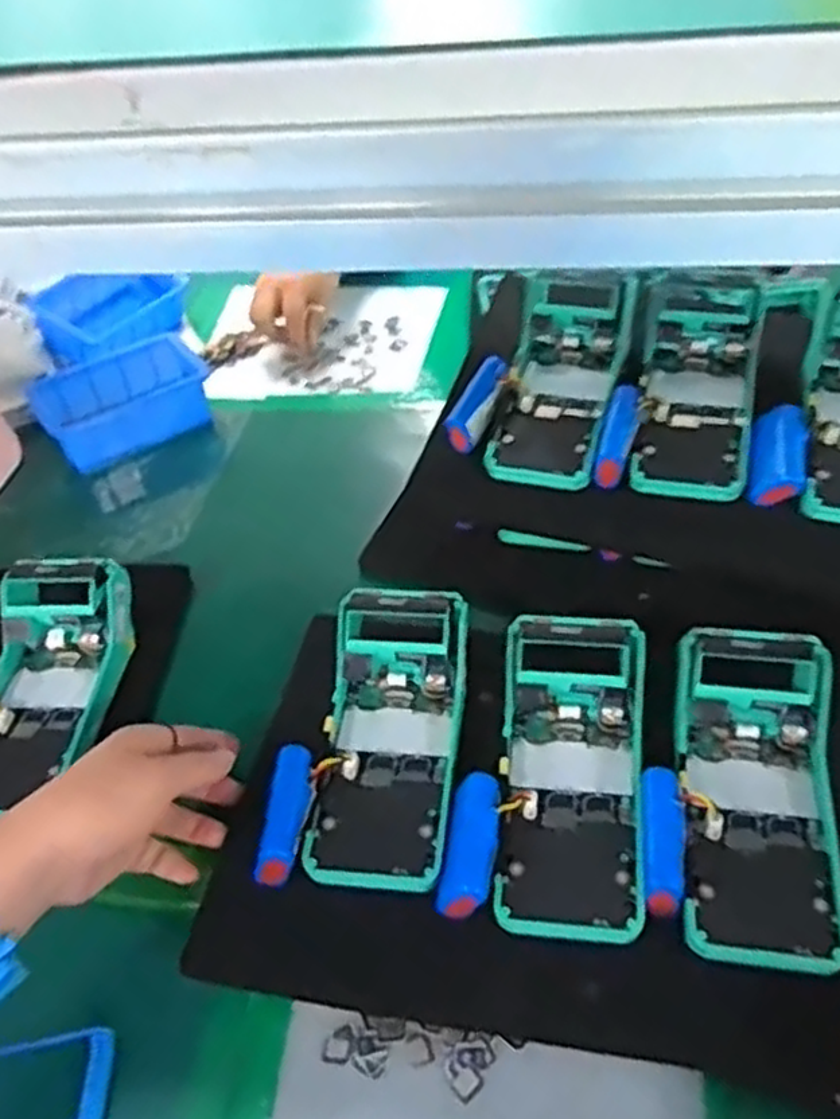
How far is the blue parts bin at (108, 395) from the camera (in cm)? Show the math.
Endpoints: (46, 432), (205, 364)
True size: about 15.8 cm
Size in pixels = sqrt((205 - 46)^2 + (432 - 364)^2) = 173 px
Focal length: about 900 px
Distance from the camera = focal length * true size / size in pixels = 900 * 15.8 / 173 = 82.2 cm
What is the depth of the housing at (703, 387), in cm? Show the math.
Endpoints: (705, 272), (681, 499)
True size: about 16.2 cm
Size in pixels = sqrt((705 - 681)^2 + (499 - 272)^2) = 228 px
Distance from the camera = focal length * true size / size in pixels = 900 * 16.2 / 228 = 63.9 cm
